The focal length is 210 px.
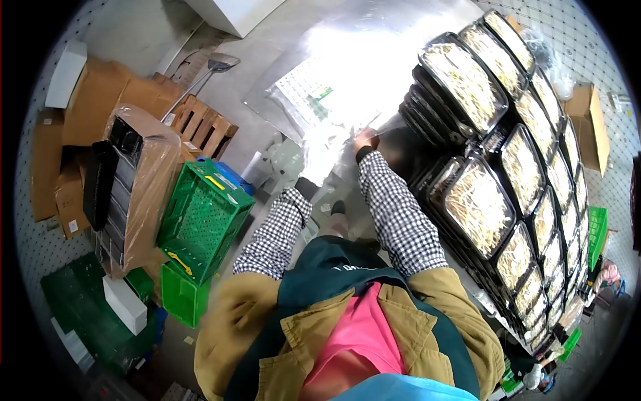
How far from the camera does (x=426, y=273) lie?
0.262 meters

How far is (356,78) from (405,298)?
56.7 centimetres

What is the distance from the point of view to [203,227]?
111.5 centimetres

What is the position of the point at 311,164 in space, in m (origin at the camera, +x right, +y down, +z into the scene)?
(-0.042, -0.082, 0.426)

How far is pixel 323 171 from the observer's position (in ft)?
1.422

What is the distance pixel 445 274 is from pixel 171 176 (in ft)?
3.557

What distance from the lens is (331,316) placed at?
0.718 ft

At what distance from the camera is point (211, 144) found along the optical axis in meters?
1.218

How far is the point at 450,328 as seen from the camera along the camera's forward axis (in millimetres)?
173

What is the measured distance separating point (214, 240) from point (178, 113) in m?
1.043

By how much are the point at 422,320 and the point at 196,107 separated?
1.705 m

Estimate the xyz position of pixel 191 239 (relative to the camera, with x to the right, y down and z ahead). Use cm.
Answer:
(-93.1, 23.8, 112.9)

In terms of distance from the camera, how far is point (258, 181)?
138.1 cm

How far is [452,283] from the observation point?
0.233 metres

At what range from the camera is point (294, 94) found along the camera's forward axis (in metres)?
0.540

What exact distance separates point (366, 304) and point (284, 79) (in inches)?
23.87

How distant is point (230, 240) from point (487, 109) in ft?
4.002

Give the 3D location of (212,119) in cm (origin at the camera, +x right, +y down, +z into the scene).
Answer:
(-83.6, -59.1, 119.9)
